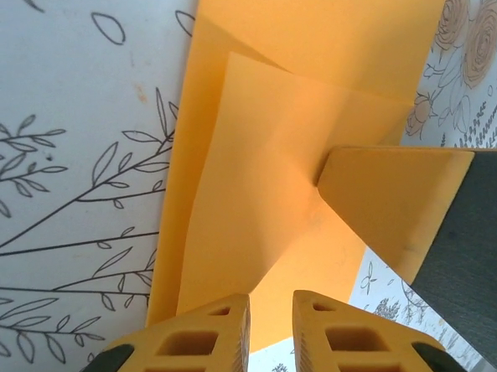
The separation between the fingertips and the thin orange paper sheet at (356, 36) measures 8.3 cm.
